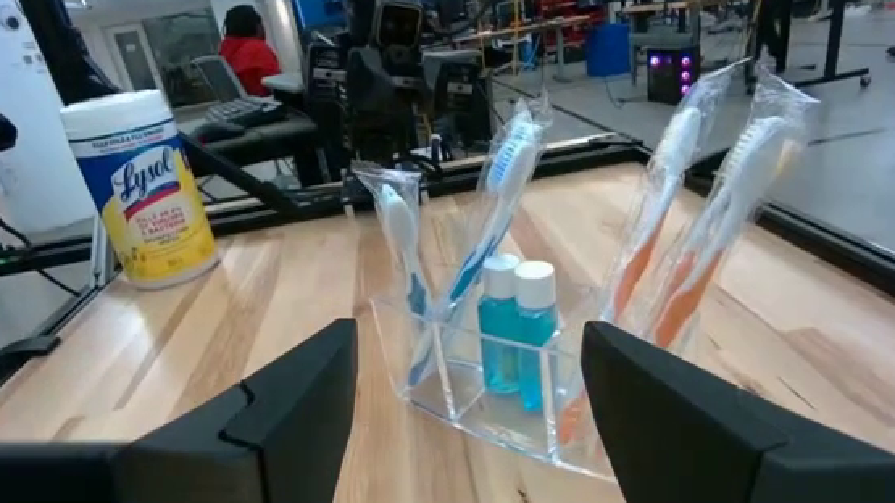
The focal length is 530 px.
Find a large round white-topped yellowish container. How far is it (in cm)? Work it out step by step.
Pixel: (121, 128)
Edges: (109, 96), (173, 283)
Span in the image = √((173 - 109)² + (283 - 96)²) = 198 px
Physical span ≈ 21.2 cm
Depth = focal length × physical span / span in the image = 530 × 21.2 / 198 = 56.7 cm
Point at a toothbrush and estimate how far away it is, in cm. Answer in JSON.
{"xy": [515, 155], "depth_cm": 27.3}
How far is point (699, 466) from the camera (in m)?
0.067
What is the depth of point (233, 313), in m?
0.519
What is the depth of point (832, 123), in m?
3.464
